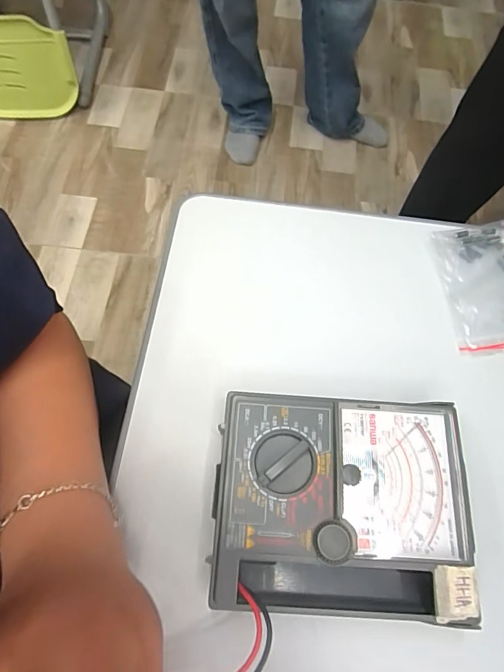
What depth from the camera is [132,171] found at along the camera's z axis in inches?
46.74

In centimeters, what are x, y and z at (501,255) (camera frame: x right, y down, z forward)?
(20.7, -6.5, 34.3)

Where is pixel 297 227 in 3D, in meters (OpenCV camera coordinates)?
(0.040, -0.092, 0.365)

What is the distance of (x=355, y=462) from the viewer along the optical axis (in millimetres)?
249

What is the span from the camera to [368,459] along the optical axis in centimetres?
25.2

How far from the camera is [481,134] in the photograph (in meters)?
0.591

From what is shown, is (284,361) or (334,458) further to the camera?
(284,361)

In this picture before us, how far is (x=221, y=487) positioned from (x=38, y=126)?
138.9 centimetres

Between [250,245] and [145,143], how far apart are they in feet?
3.423

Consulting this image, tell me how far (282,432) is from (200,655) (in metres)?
0.135

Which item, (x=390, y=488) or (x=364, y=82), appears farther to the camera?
(x=364, y=82)

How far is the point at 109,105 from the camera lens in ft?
4.184

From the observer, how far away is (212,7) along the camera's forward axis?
90.2 cm

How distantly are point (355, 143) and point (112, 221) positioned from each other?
0.706m

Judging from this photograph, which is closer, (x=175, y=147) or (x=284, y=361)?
(x=284, y=361)

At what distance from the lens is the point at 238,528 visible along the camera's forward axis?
23.5 centimetres

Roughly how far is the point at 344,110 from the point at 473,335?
3.141ft

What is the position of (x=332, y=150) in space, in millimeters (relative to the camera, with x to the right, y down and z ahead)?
(233, -526, 1215)

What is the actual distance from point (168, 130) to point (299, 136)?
37.8 cm

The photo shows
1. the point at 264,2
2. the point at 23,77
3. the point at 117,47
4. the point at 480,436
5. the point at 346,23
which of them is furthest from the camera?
the point at 264,2

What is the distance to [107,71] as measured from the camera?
1372 mm

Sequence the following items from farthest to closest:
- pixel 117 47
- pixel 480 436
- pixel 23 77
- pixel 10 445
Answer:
pixel 117 47 > pixel 23 77 > pixel 480 436 > pixel 10 445

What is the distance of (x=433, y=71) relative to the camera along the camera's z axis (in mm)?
1294
